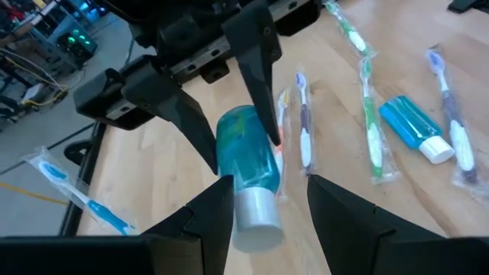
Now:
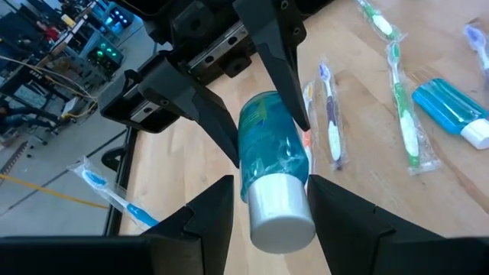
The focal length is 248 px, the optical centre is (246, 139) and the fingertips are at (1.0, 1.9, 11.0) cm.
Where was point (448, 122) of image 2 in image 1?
[408, 137]
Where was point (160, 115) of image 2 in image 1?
[135, 113]
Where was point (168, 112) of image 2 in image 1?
[144, 112]
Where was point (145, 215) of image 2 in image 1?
[107, 212]
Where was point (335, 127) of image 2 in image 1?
[307, 135]
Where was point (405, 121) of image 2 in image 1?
[371, 133]
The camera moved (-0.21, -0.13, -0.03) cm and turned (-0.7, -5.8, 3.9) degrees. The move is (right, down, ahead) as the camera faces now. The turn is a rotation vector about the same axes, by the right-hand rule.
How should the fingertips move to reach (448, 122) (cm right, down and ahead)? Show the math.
In image 1: (408, 137)
Lens distortion: small
With the camera's turn undone = (408, 137) rotated by (0.7, 5.8, -3.9) degrees = (446, 121)
Disparity in x = 446 - 448 = -2 px, too small to triangulate
Depth ≈ 25.0 cm
Right of the camera ≈ 20.6 cm
Down from the camera ≈ -1.8 cm
Offset = (right, down, depth) - fingertips = (20.6, -1.8, 25.0) - (1.0, 1.9, 11.0) = (19.6, -3.7, 14.0) cm
Would the fingertips close on that exact spot? no
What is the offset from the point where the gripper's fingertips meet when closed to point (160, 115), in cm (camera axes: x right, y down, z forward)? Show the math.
In image 1: (135, 113)
Lens distortion: small
With the camera's turn undone = (135, 113) rotated by (0.7, 5.8, -3.9) degrees = (162, 117)
Disparity in x = 162 - 160 = 2 px, too small to triangulate
Depth ≈ 20.6 cm
Right of the camera = (x - centre x) * depth / focal length = (160 - 246) * 20.6 / 248 = -7.1 cm
Down from the camera = (y - centre y) * depth / focal length = (115 - 139) * 20.6 / 248 = -2.0 cm
Offset = (right, down, depth) - fingertips = (-7.1, -2.0, 20.6) - (1.0, 1.9, 11.0) = (-8.1, -3.9, 9.6) cm
Would the fingertips close on that exact spot? no
